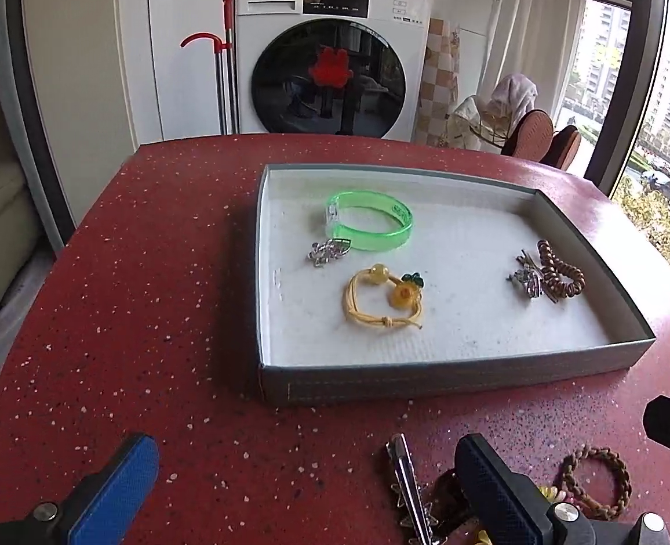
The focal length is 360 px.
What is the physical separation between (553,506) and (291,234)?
25.3 cm

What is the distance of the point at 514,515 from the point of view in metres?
0.06

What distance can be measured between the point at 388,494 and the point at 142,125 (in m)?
1.04

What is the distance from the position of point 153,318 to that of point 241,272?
70mm

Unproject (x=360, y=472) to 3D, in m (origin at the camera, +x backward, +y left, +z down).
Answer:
(-0.149, -0.014, 0.093)

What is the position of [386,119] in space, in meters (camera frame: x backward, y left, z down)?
(-1.170, -0.186, -0.539)

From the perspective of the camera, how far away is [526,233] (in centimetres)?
33.0

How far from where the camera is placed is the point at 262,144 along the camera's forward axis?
0.44m

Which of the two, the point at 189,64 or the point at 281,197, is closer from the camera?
the point at 281,197

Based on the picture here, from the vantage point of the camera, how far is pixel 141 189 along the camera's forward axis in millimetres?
342

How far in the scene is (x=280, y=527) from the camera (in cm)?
12.5

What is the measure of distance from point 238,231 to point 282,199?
2.28 inches

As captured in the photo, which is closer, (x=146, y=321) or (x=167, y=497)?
(x=167, y=497)

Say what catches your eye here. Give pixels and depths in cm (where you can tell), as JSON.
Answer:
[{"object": "white washing machine", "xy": [331, 61], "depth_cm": 99.8}, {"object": "tray", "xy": [454, 386], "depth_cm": 17.6}, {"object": "yellow hair tie", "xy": [381, 299]}]

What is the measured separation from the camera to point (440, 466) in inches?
6.06

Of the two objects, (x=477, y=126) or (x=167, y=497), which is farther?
(x=477, y=126)

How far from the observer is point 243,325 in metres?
0.21

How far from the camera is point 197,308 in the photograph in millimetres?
219
